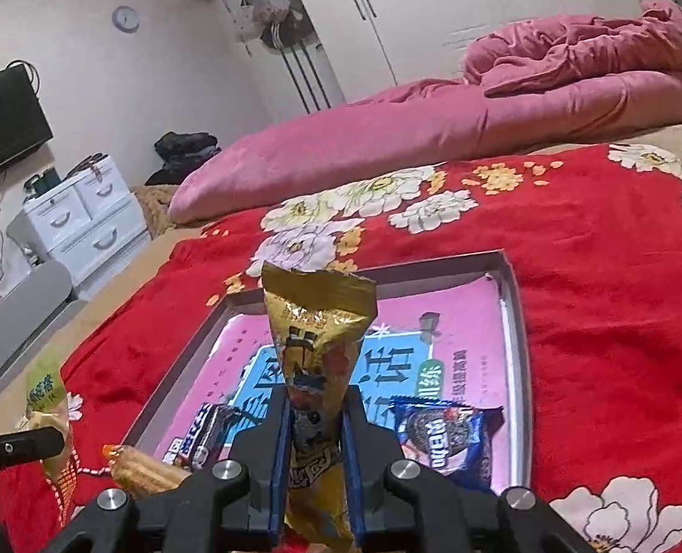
Operator: Would you say the tray at column 519, row 336 sits under 420 mm away from the camera?
Robot: Yes
Operator: Kindly provide the distance between the gold packet at column 319, row 318 and the tray at column 519, row 336. Tell me briefly.
Robot: Estimated: 188 mm.
Operator: Between the spot at column 46, row 539 and the spot at column 259, row 514, what's the distance? Tell me briefly.
Robot: That's roughly 362 mm.
Operator: Determine whether the spot at column 46, row 539 or the gold packet at column 319, row 318 is closer to the camera. Tell me briefly.
Robot: The gold packet at column 319, row 318, by the look of it.
